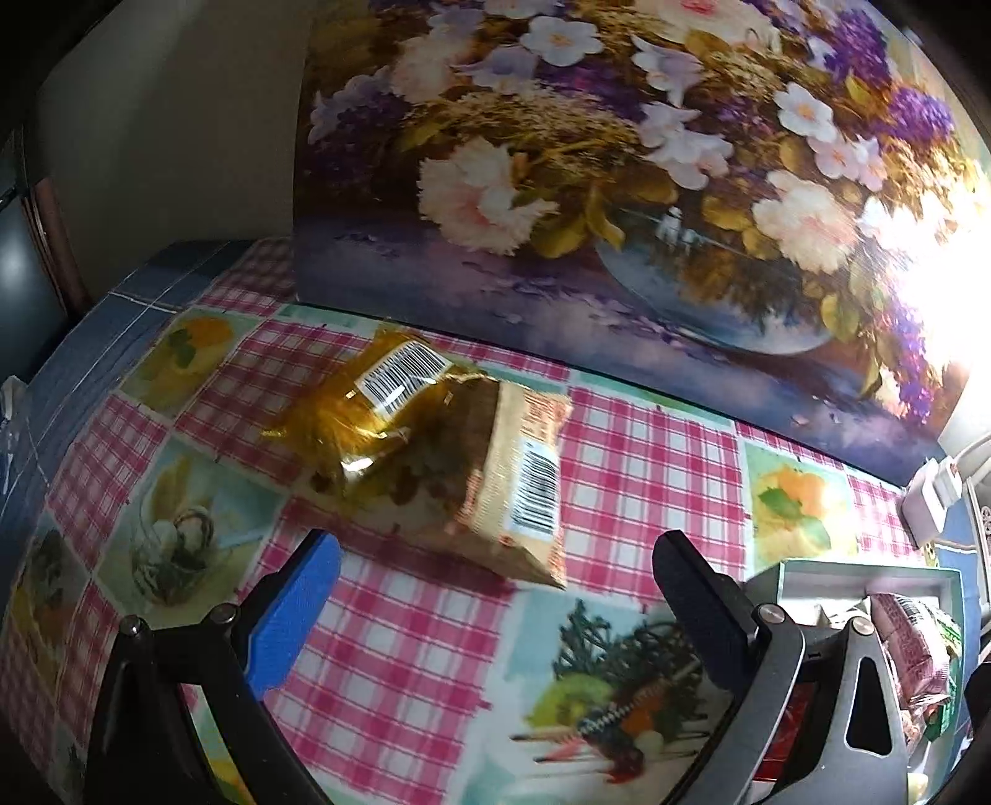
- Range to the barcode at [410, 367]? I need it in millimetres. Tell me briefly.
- The range from the camera to the barcode at [410, 367] is 183 mm.
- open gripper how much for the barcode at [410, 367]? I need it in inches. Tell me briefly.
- The physical width of the barcode at [410, 367] comes out to 0.9 in.
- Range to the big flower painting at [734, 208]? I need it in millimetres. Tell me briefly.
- The big flower painting at [734, 208] is at a depth of 158 mm.
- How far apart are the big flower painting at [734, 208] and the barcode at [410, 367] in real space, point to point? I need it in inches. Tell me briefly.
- The big flower painting at [734, 208] and the barcode at [410, 367] are 8.0 in apart.
